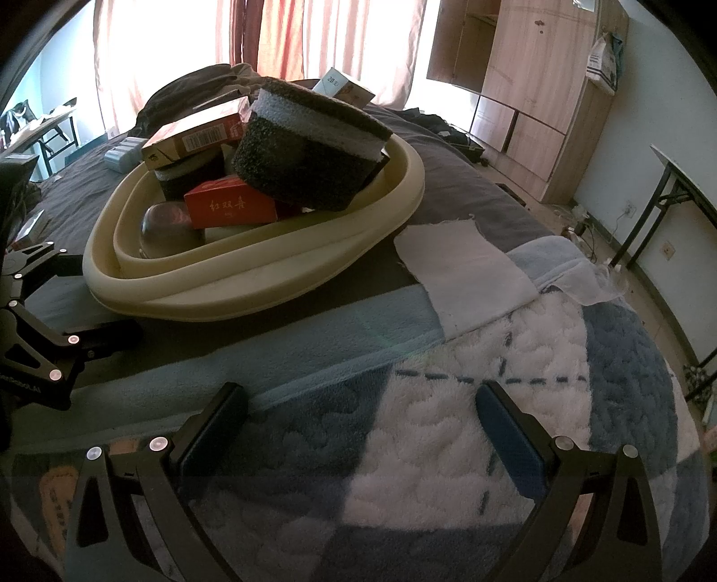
What depth would a depth sensor at the camera report for the spot at <536, 406>?
=> approx. 105 mm
The spot at <333, 292> to the spot at <536, 406>, how far?
=> approx. 117 mm
is the spot at <490, 495> further away than 70 mm from cam
Answer yes or no.
=> yes
how much behind the spot at <192, 400> is the spot at <170, 161>
=> approx. 54 mm
As seen in the photo, which lies farther from the camera: the spot at <270, 245> or the spot at <333, 292>?
=> the spot at <333, 292>
Compute the norm of the vector from the spot at <270, 245> to the spot at <170, 161>.
=> approx. 140 mm
Tell me the distance between the camera and the spot at <530, 107>.
=> approx. 1080 mm
